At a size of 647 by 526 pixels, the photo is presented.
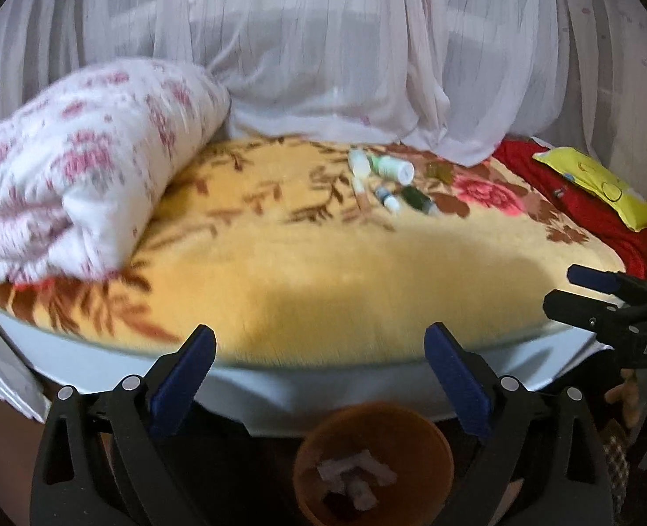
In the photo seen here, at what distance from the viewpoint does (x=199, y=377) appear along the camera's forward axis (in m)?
0.092

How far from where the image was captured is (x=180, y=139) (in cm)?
37.2

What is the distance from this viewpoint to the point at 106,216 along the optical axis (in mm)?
203

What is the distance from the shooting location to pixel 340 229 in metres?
0.343

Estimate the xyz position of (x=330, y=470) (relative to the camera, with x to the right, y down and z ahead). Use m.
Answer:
(0.017, 0.456, 0.466)

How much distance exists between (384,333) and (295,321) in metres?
0.081

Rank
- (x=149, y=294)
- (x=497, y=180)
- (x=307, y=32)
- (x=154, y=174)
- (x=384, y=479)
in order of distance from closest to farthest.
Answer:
(x=149, y=294)
(x=154, y=174)
(x=384, y=479)
(x=307, y=32)
(x=497, y=180)

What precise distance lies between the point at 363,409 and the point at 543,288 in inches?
12.45

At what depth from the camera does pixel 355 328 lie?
0.769 ft

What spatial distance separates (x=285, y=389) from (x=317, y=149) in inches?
21.43

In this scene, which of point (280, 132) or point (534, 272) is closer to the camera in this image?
point (534, 272)

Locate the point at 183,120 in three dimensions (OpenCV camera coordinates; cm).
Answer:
(-23.9, -24.2, 37.1)

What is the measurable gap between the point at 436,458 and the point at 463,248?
1.119ft

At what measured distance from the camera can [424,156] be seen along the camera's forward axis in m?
0.661

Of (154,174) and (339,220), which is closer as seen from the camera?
(154,174)

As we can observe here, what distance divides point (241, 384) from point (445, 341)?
32.1 centimetres

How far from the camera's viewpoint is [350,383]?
34.7 centimetres

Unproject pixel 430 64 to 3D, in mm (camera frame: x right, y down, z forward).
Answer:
(277, -504, 515)

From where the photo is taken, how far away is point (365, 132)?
2.270ft

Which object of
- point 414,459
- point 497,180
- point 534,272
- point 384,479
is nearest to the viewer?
point 534,272

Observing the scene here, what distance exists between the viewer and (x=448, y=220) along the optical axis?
0.422 m

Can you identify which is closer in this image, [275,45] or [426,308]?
[426,308]

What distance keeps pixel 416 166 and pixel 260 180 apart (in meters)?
0.379
